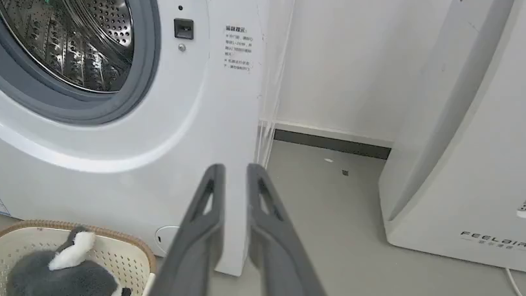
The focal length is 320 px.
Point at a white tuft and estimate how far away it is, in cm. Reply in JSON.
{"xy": [71, 256], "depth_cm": 51.5}
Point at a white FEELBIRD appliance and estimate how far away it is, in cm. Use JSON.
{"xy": [514, 175], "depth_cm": 50.8}
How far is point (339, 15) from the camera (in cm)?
77.3
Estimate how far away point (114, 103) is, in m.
0.449
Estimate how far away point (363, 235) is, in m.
0.742
